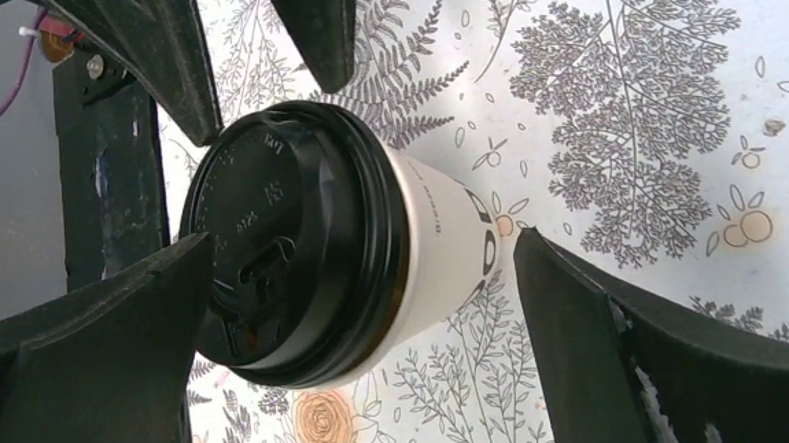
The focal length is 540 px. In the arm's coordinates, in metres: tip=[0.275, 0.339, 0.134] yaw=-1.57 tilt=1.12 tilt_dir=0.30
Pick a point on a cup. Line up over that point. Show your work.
Cup: pixel (351, 246)
Spot straight below the gripper: (364, 245)
Error right in the image ≈ 0.000 m
Error up in the image ≈ -0.001 m
Image right, in the arm's axes = (cos(yaw), sin(yaw)) = (cos(-1.57), sin(-1.57)) = (0.001, -1.000)
Image up, in the arm's axes = (-sin(yaw), cos(yaw)) = (1.000, 0.001)
Move = error right · image right + error up · image up = 0.000 · (0.001, -1.000) + (-0.001) · (1.000, 0.001) = (-0.001, 0.000) m
Goal = tip + move = (0.275, 0.339) + (-0.001, 0.000) = (0.274, 0.339) m
Length of the move = √((-0.001)² + 0.000²) = 0.001 m
Lined up to begin with (within 0.02 m)? 0.001 < 0.02, so yes
